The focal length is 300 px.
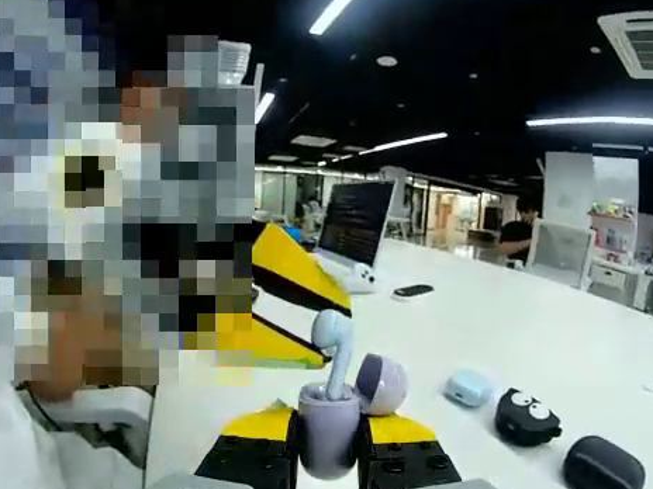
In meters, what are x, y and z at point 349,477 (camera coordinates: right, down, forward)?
(0.016, 0.167, 0.166)

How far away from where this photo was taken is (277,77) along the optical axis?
3.36 m

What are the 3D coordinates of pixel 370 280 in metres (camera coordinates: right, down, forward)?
(0.097, 0.079, 0.646)

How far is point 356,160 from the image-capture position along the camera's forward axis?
17.515 ft

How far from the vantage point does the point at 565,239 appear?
1132mm

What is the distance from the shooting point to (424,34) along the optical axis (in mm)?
2174

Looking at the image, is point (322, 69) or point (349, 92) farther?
point (349, 92)

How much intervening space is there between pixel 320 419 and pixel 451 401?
0.24 m

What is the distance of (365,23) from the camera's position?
7.110 ft

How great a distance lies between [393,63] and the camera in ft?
9.27

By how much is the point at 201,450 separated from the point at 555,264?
1635 mm

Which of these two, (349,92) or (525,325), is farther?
(349,92)

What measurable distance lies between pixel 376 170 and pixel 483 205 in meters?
2.15

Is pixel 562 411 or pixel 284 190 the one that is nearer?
pixel 562 411

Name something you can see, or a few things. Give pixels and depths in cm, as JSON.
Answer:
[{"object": "white earbud", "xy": [341, 349], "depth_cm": 10.0}, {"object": "open purple earbud case", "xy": [330, 432], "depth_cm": 8.5}]

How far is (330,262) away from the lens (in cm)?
86.4

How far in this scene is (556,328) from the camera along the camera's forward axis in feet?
1.46

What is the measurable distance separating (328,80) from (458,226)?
3460mm
